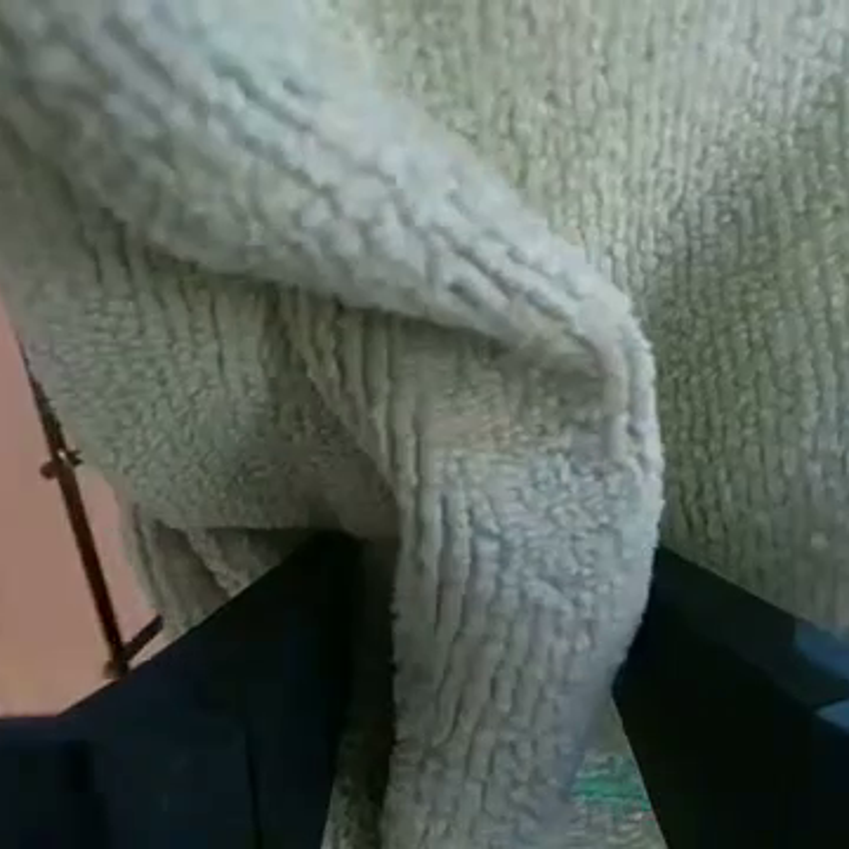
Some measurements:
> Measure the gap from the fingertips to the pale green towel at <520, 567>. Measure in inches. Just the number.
1.3
